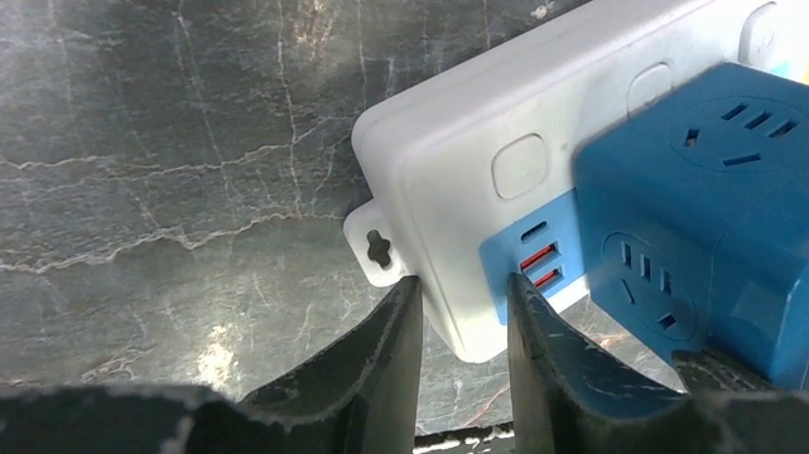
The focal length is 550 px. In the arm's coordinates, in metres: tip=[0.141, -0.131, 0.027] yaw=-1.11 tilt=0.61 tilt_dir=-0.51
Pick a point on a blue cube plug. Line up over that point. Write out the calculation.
Blue cube plug: at (766, 188)
Spot straight below the gripper: (462, 286)
Gap right in the image ~ 0.045 m
Gap up in the image ~ 0.040 m
Image right, in the arm's axes = (cos(yaw), sin(yaw)) = (cos(-1.11), sin(-1.11)) = (0.445, -0.896)
Image up, in the arm's axes = (-sin(yaw), cos(yaw)) = (0.896, 0.445)
Move = gap right * image right + gap up * image up = 0.045 * (0.445, -0.896) + 0.040 * (0.896, 0.445) = (0.056, -0.023) m
Target = tip + move = (0.141, -0.131) + (0.056, -0.023) = (0.197, -0.154) m
Distance to move = sqrt(0.056**2 + (-0.023)**2) = 0.061 m
Lined up already (within 0.02 m)? 0.061 >= 0.02, so no
